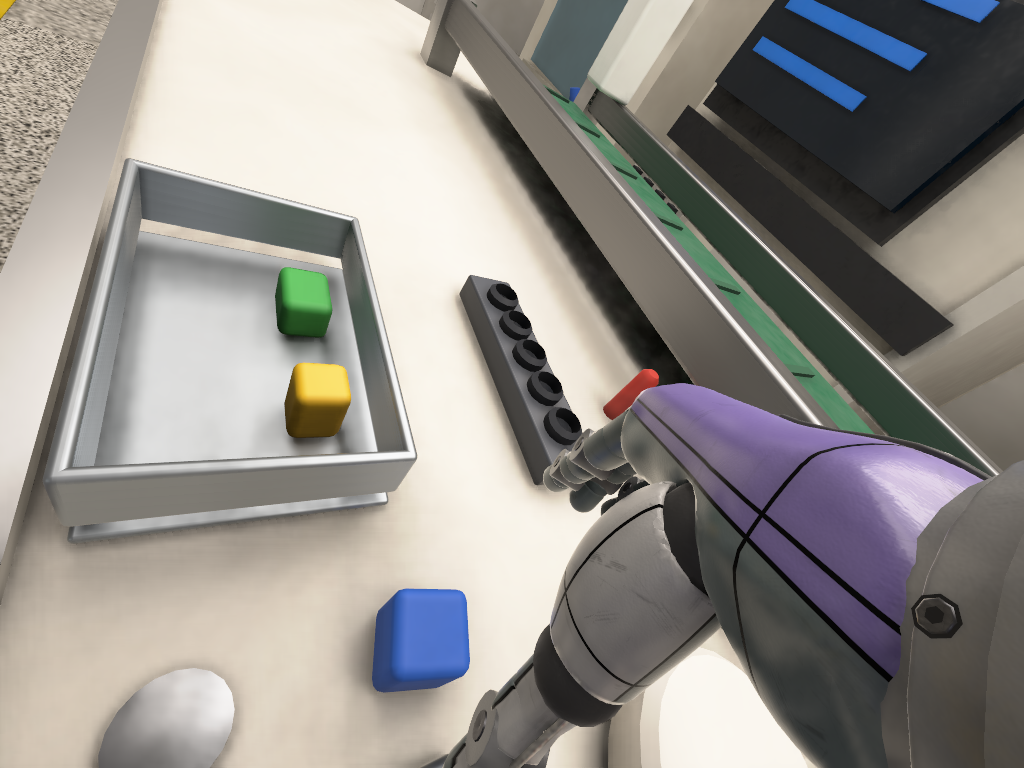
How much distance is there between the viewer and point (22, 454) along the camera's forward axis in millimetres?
186

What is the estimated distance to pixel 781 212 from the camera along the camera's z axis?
138.1 centimetres

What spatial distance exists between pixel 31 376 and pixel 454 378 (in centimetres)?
24.1

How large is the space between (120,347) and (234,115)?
341 mm

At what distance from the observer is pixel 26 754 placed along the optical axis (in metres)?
0.146

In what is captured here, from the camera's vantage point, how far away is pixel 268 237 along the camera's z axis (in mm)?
324

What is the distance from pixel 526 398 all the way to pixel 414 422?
92mm

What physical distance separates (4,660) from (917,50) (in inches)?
70.13

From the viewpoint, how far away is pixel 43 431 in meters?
0.200

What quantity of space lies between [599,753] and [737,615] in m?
0.242

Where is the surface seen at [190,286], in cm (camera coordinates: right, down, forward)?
(-21.5, -6.5, 28.8)

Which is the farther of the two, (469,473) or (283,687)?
(469,473)

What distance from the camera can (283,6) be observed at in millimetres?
726

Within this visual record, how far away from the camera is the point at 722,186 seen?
60.78 inches

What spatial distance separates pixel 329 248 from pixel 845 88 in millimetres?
1547

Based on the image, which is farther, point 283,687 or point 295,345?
point 295,345

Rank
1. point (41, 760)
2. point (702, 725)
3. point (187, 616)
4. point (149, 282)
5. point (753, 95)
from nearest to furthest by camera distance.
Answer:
point (41, 760)
point (187, 616)
point (702, 725)
point (149, 282)
point (753, 95)

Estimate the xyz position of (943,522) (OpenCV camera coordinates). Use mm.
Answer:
(49, 16, 48)

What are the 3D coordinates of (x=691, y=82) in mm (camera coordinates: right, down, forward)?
(818, -1373, 1957)

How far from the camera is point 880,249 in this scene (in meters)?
1.236

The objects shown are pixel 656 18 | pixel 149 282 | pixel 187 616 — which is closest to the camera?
pixel 187 616

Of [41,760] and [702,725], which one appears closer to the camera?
[41,760]

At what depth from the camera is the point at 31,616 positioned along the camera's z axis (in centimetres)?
16.6
